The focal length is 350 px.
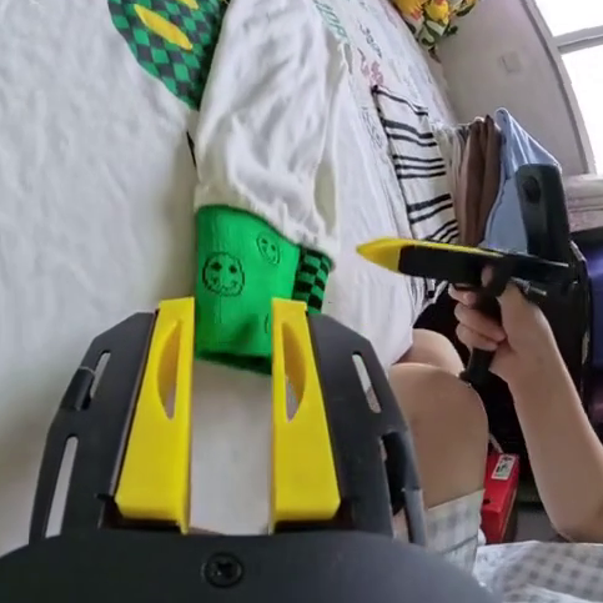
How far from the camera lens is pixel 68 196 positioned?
0.444 feet

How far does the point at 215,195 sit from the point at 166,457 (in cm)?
16.4

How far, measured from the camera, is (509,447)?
3.363ft

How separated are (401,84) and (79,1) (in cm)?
69.8

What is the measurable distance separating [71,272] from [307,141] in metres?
0.242

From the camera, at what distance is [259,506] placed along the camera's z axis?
0.691 feet

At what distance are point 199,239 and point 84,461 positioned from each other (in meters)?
0.146

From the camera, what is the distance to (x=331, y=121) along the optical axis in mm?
346

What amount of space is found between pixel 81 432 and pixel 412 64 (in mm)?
1124

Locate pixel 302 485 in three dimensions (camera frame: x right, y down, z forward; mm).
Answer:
(1, 37, 66)

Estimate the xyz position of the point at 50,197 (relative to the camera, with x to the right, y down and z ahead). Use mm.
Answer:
(-113, -48, 128)

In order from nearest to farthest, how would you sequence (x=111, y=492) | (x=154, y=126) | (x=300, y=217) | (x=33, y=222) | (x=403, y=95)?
(x=111, y=492) < (x=33, y=222) < (x=154, y=126) < (x=300, y=217) < (x=403, y=95)

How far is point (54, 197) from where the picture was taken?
0.130m

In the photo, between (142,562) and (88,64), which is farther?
(88,64)

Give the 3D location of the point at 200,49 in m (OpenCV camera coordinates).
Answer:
(-0.067, -0.189, 0.213)

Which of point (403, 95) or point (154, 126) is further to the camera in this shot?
point (403, 95)

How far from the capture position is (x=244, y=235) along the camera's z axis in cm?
19.6

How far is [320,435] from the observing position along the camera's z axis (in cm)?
7.7

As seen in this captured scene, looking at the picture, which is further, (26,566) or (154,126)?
(154,126)

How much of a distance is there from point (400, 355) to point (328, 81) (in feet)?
1.087

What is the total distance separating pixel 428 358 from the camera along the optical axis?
442mm

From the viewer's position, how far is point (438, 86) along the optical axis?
1.203 metres

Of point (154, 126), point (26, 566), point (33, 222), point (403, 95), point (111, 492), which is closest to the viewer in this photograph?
point (26, 566)
